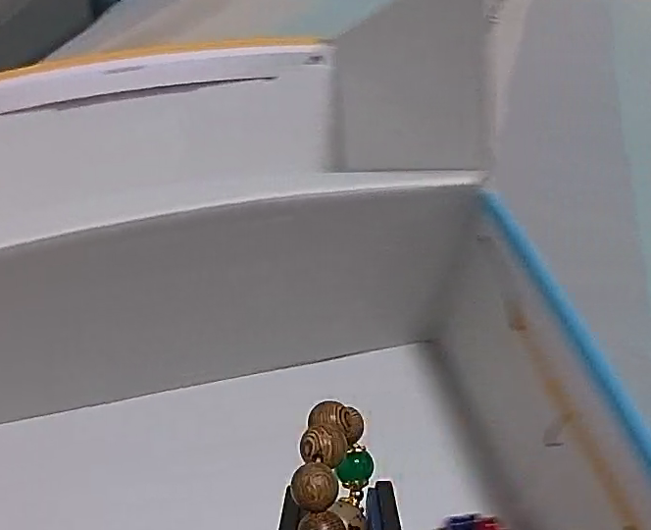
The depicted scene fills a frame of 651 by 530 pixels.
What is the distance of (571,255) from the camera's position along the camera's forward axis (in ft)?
1.47

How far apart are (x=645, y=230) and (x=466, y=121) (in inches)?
11.59

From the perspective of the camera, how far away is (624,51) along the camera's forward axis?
83.5 cm

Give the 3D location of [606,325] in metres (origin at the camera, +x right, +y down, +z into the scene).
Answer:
(0.198, 0.037, 0.392)

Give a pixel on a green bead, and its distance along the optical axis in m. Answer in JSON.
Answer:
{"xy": [354, 468], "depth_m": 0.113}

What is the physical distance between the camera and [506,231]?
26.5cm

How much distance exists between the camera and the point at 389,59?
385 millimetres

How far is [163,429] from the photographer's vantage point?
0.30 metres

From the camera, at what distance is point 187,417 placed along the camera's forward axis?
1.018ft

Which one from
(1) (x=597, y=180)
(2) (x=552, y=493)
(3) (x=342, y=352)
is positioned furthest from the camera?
(1) (x=597, y=180)

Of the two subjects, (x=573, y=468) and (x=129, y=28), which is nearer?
(x=573, y=468)

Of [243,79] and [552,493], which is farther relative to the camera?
[243,79]

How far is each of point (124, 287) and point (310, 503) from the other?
18.4cm

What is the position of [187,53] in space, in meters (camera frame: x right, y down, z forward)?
(-0.107, -0.169, 0.448)

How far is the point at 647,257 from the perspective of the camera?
0.46 meters

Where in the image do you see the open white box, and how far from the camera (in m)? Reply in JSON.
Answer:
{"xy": [164, 503], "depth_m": 0.273}

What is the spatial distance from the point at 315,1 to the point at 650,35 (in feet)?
1.91

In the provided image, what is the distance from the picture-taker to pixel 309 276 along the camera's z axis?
294 mm
